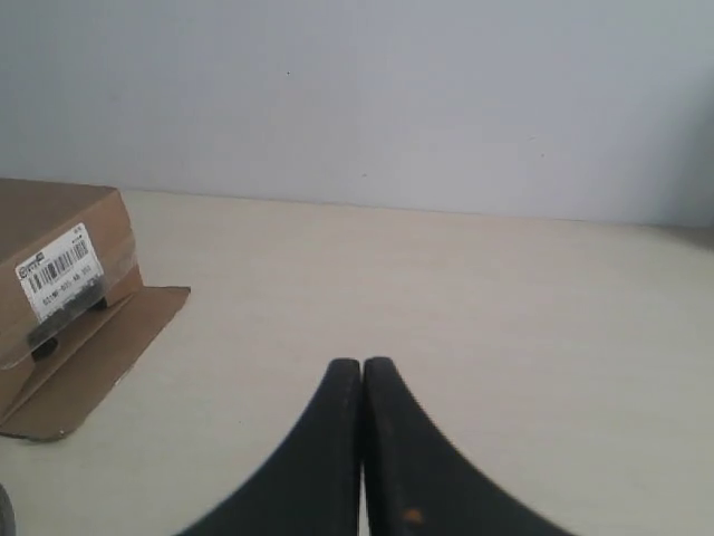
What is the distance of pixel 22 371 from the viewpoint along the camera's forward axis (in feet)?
1.26

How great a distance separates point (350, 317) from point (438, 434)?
1.318 ft

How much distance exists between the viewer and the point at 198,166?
2.332ft

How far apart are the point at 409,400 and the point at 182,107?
0.65 meters

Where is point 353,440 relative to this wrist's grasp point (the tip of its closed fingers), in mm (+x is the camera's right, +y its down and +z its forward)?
(-2, -3, -34)

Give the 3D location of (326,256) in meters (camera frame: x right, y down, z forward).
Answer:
(-0.031, 0.011, 0.585)

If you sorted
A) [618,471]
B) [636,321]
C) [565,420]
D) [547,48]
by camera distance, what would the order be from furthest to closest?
1. [547,48]
2. [636,321]
3. [565,420]
4. [618,471]

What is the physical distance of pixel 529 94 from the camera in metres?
0.60

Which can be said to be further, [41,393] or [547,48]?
[547,48]

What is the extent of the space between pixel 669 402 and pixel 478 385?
0.437 ft

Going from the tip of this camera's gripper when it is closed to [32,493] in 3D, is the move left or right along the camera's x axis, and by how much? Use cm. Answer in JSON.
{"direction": "left", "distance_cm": 19.5}

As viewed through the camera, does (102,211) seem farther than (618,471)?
Yes

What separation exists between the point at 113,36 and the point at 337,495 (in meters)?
0.69

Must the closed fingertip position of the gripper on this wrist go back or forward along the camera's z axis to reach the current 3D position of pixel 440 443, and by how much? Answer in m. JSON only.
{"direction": "back", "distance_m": 0.038}

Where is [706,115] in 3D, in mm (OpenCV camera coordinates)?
(369, -137, 584)

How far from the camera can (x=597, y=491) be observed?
32.7cm

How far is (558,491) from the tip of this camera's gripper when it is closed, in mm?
263

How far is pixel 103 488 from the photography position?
13.22 inches

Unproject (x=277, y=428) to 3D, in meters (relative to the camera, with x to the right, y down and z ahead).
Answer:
(-0.053, 0.122, 0.371)

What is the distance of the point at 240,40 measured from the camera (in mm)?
620

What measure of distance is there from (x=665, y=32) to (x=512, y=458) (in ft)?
1.48

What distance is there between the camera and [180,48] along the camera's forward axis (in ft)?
2.08

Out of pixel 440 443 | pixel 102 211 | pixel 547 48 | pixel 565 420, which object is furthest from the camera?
pixel 547 48

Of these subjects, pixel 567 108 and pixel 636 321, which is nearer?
pixel 636 321

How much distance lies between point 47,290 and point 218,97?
0.35m

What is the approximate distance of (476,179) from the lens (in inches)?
26.01

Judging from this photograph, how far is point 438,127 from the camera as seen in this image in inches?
25.01
